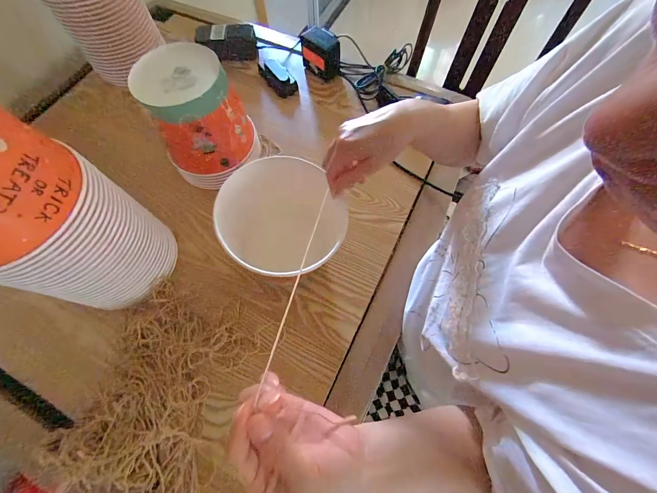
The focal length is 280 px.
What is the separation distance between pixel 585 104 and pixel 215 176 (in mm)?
495

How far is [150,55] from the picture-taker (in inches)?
16.02

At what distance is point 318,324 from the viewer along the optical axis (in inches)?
17.07

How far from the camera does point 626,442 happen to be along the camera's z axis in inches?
6.17

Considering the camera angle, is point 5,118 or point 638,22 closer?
point 638,22

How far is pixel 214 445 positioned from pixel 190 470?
35 millimetres

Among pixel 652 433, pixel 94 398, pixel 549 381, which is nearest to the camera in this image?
pixel 652 433

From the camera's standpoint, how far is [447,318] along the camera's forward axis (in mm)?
322

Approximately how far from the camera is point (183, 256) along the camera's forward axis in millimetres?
471

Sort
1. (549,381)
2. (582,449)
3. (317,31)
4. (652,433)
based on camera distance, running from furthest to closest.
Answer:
(317,31) → (549,381) → (582,449) → (652,433)

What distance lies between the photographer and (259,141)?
21.96 inches

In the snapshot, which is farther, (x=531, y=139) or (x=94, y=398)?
(x=94, y=398)

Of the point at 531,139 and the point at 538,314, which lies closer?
the point at 538,314

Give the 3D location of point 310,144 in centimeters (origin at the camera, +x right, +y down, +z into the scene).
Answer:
(-3.6, -20.5, 57.1)

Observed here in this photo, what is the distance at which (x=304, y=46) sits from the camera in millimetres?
588

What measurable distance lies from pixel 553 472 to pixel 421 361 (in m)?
0.238

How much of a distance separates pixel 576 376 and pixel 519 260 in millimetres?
97

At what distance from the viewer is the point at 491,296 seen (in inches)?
10.95

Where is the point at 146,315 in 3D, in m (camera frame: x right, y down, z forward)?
(-0.273, 0.104, 0.423)

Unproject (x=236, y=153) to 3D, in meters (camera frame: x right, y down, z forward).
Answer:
(-0.157, -0.159, 0.481)

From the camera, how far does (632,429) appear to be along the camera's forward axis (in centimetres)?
15.7

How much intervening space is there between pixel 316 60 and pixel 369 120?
0.399m

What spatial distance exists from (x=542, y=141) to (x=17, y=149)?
474mm
